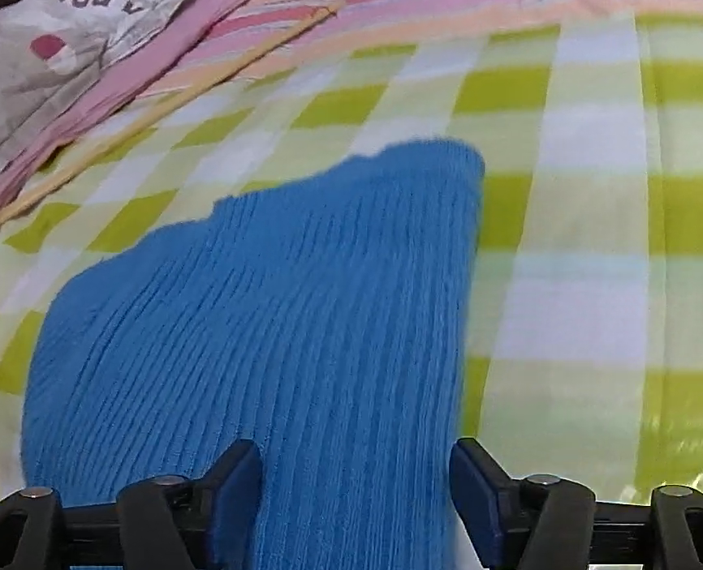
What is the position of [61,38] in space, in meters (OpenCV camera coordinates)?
(-0.323, -0.277, 0.582)

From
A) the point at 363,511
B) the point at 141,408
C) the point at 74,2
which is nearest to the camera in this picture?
the point at 363,511

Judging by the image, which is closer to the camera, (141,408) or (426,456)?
(426,456)

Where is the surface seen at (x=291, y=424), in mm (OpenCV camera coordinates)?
(-18, 41, 176)

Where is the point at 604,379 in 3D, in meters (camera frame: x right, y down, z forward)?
(0.088, 0.032, 0.196)

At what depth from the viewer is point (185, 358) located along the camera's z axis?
0.673 feet

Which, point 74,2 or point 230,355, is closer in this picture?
point 230,355

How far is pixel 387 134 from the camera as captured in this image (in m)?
0.355

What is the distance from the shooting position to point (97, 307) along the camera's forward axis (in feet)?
0.806

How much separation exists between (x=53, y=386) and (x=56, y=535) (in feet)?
0.526

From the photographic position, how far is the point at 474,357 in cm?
22.1

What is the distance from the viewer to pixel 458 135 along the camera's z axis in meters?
0.329

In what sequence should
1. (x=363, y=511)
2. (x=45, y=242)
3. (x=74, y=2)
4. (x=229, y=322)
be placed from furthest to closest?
(x=74, y=2)
(x=45, y=242)
(x=229, y=322)
(x=363, y=511)

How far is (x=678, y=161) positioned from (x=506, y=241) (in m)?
0.097

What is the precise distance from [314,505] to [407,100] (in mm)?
293

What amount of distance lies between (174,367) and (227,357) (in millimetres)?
21

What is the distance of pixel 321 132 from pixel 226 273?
0.171 m

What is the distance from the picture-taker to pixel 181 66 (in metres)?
0.657

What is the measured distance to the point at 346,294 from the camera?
0.212m

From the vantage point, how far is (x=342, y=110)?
15.62 inches

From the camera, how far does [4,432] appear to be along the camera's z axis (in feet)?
0.928

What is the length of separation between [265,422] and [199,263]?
0.097 m

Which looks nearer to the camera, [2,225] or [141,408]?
[141,408]
